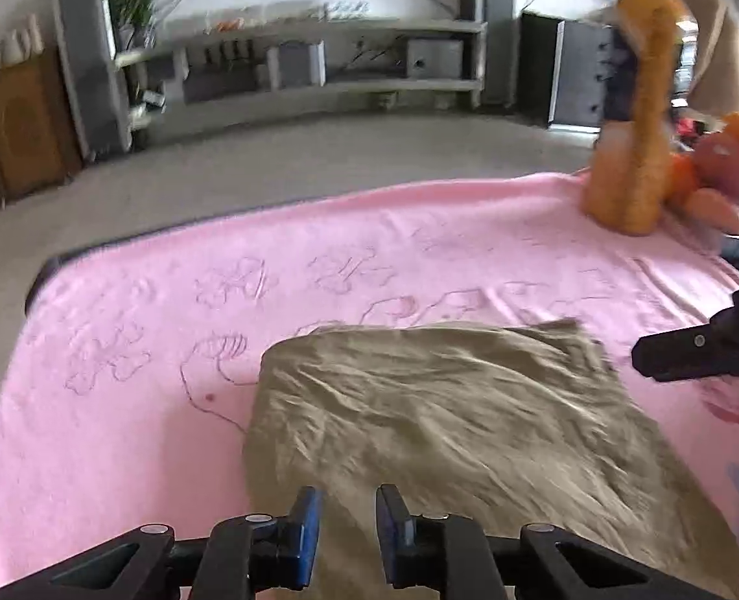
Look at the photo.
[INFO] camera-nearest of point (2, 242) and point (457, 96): point (2, 242)
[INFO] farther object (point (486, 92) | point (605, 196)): point (486, 92)
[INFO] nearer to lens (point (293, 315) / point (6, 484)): point (6, 484)
